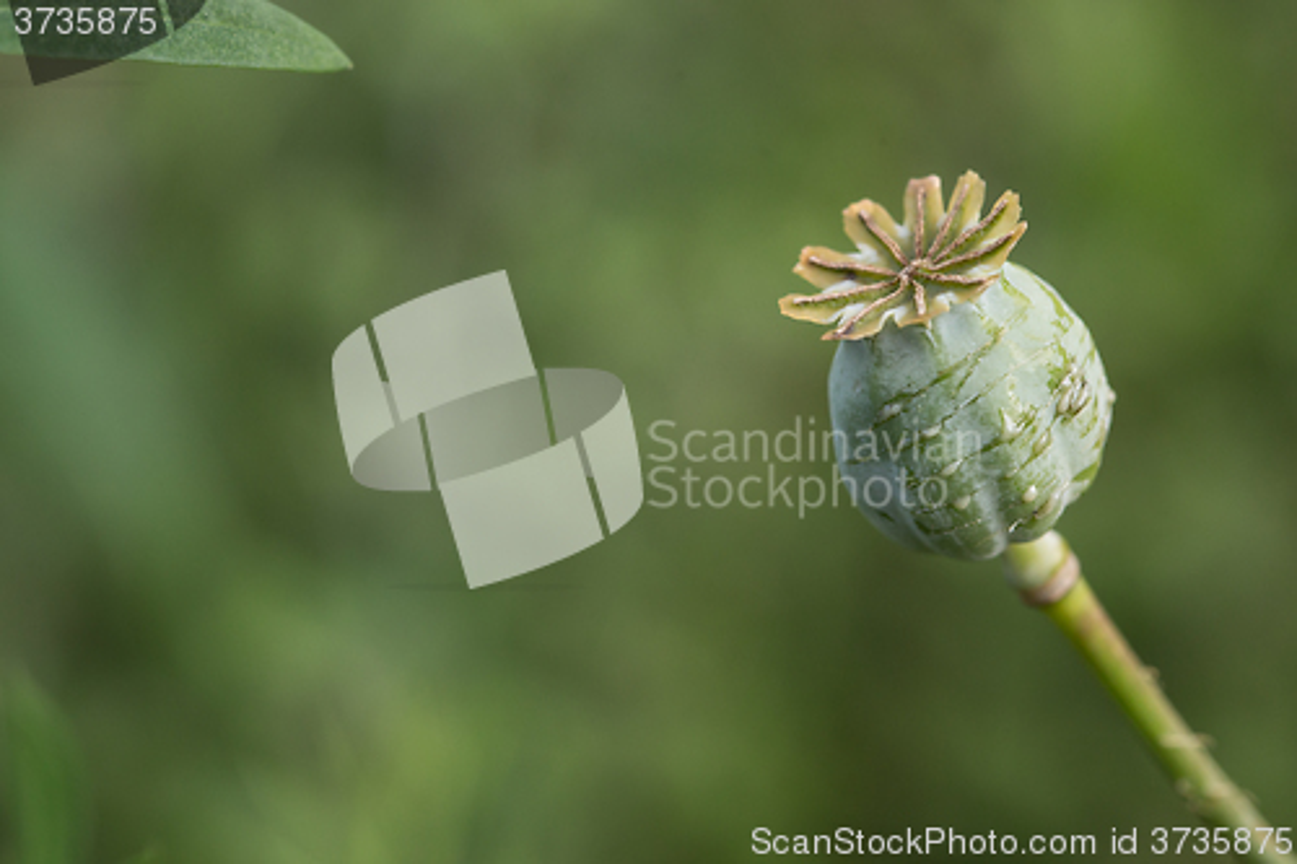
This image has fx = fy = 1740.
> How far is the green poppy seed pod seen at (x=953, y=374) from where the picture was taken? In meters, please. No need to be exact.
About 0.21 m from the camera.
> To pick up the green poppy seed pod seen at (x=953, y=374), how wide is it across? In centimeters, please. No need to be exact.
3 cm wide.
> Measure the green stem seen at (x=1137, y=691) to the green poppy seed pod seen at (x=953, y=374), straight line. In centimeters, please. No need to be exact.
Roughly 5 cm.
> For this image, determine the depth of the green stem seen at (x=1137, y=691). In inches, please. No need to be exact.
Maybe 9 in.
